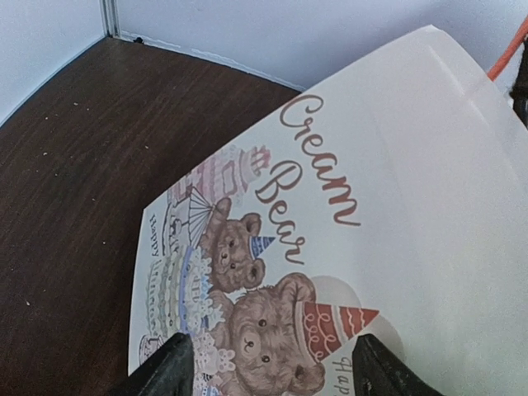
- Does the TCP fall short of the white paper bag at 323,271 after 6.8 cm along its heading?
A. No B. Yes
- A. No
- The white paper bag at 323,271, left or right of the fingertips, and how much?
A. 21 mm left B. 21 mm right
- B. 21 mm right
